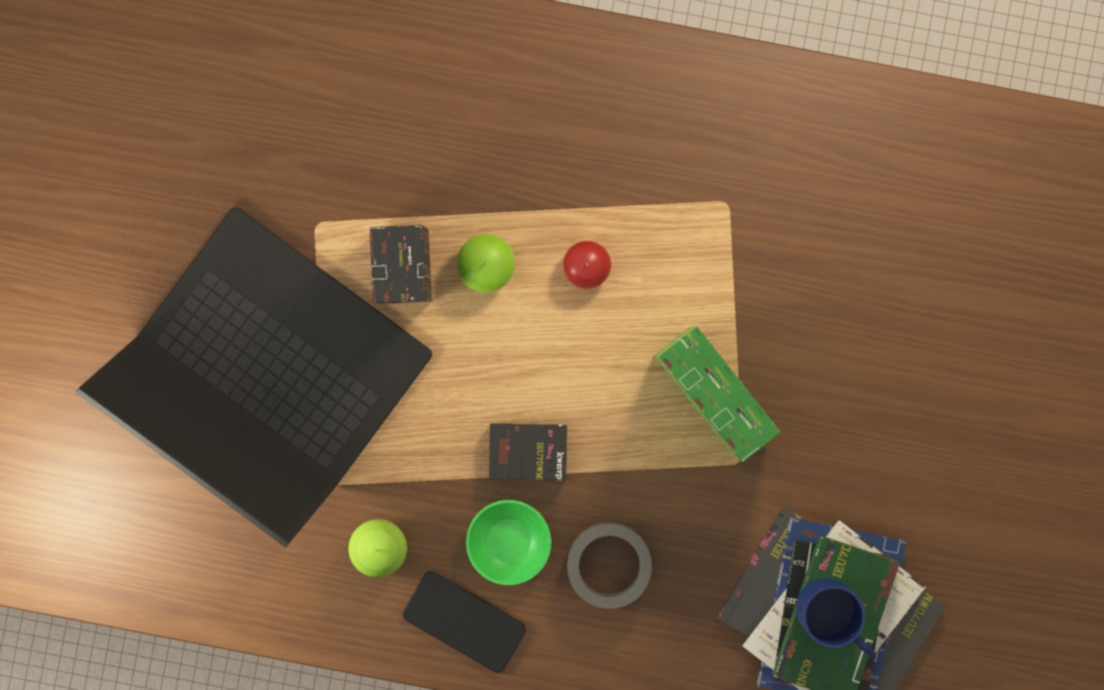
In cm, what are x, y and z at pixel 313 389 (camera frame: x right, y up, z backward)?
(-29.6, -5.5, -377.3)

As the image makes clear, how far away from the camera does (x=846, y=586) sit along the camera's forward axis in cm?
362.8

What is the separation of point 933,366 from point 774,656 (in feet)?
1.351

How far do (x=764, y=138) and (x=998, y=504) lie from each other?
54.1 centimetres

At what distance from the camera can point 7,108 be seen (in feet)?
12.420

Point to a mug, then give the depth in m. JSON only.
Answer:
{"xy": [832, 614], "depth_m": 3.684}

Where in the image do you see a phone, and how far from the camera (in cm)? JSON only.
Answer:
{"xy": [464, 621], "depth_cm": 378.0}

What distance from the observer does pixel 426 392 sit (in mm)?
3786

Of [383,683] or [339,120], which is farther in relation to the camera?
[383,683]

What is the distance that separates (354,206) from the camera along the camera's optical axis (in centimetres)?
378.5

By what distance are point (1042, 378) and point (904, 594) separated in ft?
1.062

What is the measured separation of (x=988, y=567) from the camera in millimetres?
3786

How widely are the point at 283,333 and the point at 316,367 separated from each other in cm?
6.0

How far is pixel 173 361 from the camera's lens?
12.383 ft

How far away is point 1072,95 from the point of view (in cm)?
449.1

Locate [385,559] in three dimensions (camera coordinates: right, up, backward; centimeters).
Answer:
(-20.4, -26.3, -372.4)

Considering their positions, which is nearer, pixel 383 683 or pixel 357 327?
pixel 357 327

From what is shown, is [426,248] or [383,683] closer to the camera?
[426,248]

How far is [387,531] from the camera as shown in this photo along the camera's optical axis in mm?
3730
